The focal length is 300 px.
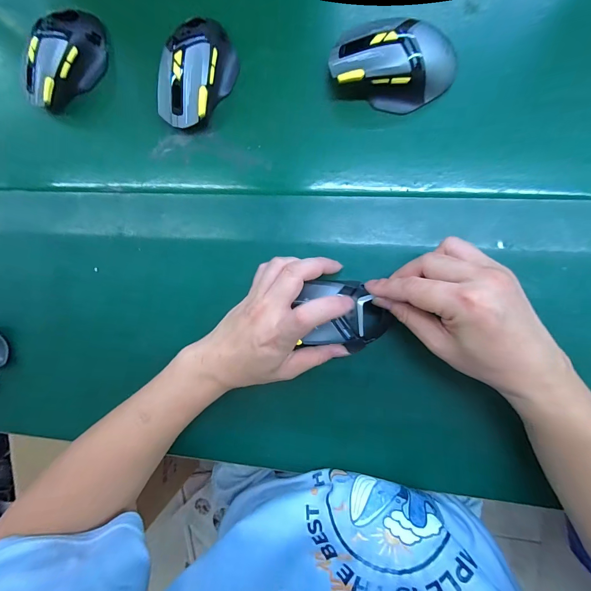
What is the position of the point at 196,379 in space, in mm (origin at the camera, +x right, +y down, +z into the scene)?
(-93, 78, 279)

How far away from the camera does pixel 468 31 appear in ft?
0.996

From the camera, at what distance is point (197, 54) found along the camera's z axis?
295mm

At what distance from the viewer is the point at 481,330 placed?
0.686 feet

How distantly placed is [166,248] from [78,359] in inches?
7.08

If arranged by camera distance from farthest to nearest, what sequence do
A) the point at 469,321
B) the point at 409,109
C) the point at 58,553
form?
the point at 409,109
the point at 58,553
the point at 469,321

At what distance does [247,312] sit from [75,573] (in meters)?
0.232

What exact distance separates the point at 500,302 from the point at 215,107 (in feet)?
1.077

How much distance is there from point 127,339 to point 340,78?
1.198 feet

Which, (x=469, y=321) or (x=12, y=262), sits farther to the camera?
(x=12, y=262)

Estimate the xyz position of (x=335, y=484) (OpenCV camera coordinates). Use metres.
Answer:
(0.039, 0.187, 0.296)

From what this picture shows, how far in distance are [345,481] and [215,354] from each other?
0.587 feet

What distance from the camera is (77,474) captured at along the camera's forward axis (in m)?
0.262

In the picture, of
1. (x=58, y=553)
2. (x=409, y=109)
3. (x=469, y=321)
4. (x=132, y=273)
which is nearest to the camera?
(x=469, y=321)

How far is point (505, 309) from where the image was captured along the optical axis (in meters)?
0.208

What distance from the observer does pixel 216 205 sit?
1.075 feet

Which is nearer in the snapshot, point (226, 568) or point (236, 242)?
point (226, 568)

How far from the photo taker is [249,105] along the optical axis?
32.7 cm

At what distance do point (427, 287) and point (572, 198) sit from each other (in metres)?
0.196

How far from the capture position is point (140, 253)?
0.339 meters

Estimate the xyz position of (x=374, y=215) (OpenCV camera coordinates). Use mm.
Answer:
(81, -82, 306)

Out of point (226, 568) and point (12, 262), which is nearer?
point (226, 568)

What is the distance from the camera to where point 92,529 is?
273 millimetres
